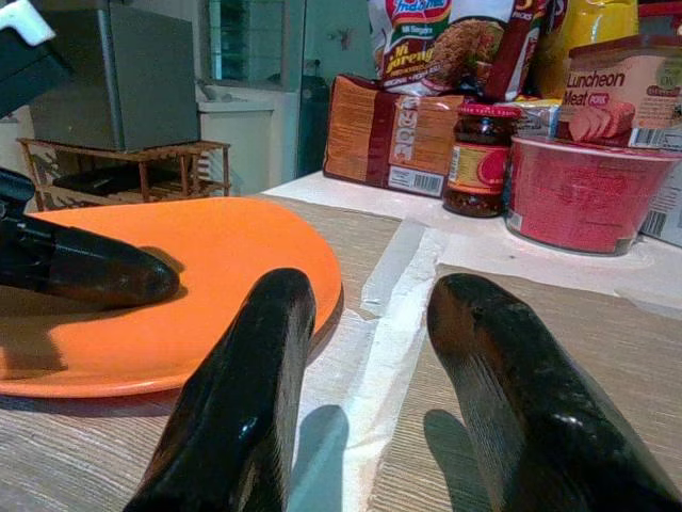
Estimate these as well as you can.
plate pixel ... column 212, row 267
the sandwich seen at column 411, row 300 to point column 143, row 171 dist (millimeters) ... no sandwich in view
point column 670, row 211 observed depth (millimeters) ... 397
